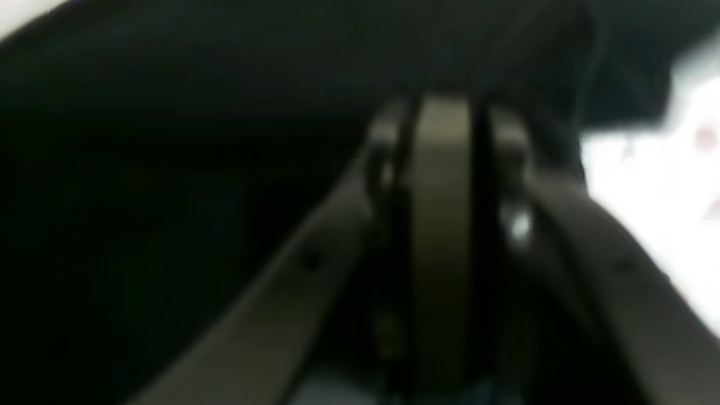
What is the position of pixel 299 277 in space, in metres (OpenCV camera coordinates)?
(-0.007, 0.009, 0.085)

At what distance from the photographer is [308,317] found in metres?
0.078

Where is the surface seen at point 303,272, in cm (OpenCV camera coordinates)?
(-0.6, 0.8, 8.6)

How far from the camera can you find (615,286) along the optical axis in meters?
0.075

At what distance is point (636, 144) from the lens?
215 mm

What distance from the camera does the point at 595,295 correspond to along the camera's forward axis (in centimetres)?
7.4

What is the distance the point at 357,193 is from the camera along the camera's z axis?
98 mm

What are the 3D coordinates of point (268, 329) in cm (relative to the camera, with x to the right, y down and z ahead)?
(-0.9, 1.3, 7.7)

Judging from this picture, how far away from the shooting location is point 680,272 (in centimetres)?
21.5

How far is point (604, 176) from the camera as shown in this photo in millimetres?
216

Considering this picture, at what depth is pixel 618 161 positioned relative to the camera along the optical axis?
216mm

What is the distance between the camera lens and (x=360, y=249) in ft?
0.292
